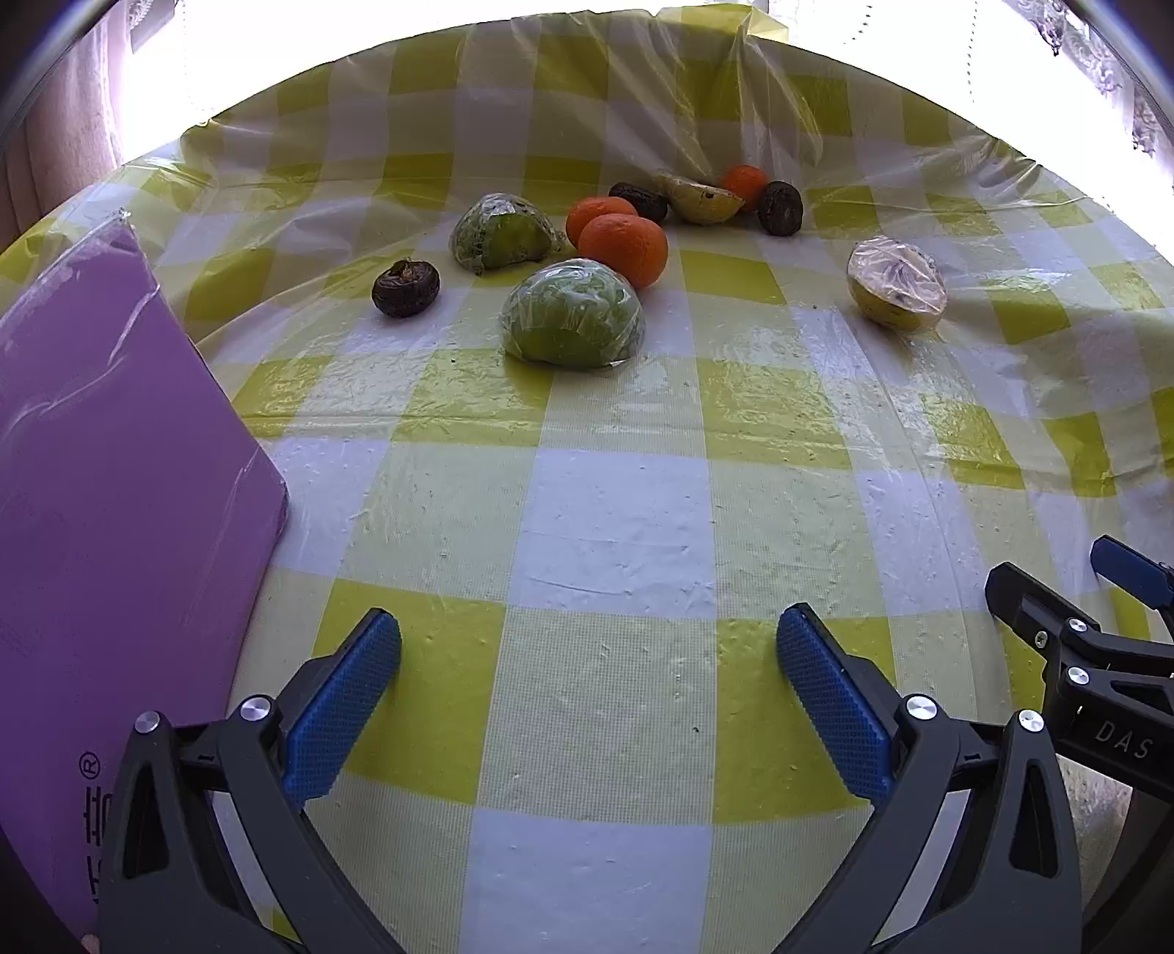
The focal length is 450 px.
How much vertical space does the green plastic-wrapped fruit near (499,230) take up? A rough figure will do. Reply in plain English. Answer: It's 4 cm tall.
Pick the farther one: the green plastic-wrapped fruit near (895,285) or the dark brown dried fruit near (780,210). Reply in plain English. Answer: Farther: the dark brown dried fruit
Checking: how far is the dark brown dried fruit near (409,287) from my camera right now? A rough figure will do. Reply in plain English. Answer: Looks like 20 cm.
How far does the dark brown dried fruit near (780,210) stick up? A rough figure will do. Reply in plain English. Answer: It stands 4 cm high.
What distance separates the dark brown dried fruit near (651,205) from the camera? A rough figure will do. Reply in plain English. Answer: Somewhere near 26 cm.
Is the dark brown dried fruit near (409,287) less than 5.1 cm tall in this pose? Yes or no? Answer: Yes
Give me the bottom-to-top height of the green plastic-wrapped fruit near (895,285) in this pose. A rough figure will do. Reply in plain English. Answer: I'd say 4 cm.
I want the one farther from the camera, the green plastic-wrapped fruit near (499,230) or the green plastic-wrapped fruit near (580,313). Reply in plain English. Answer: the green plastic-wrapped fruit near (499,230)
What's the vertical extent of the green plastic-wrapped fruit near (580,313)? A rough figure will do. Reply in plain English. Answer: Its top is 3 cm up.
